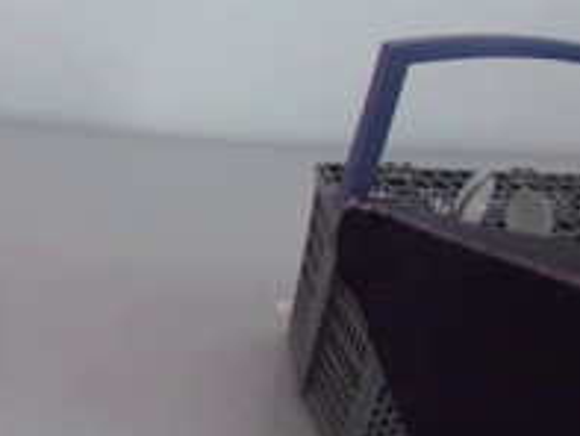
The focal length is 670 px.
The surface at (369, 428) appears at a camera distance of 31.9 centimetres.
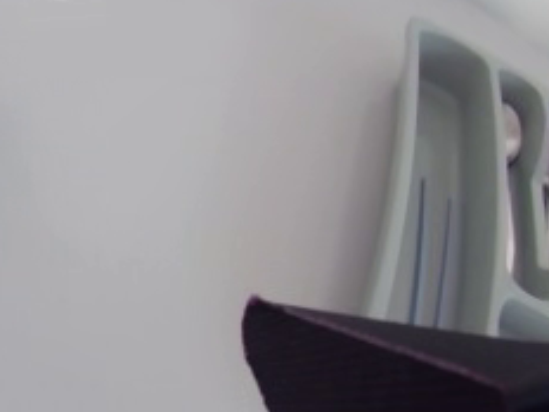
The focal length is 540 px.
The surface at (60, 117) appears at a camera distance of 34.5 centimetres.
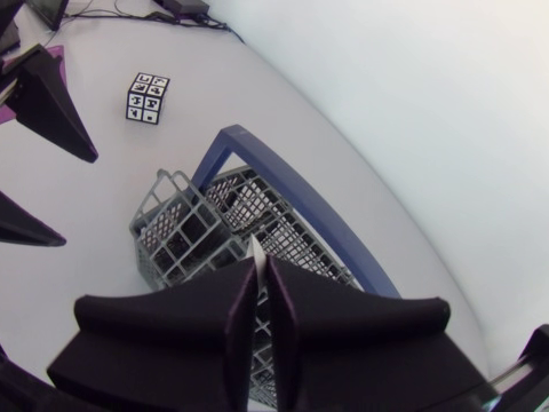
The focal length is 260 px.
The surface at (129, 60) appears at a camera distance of 44.8 centimetres.
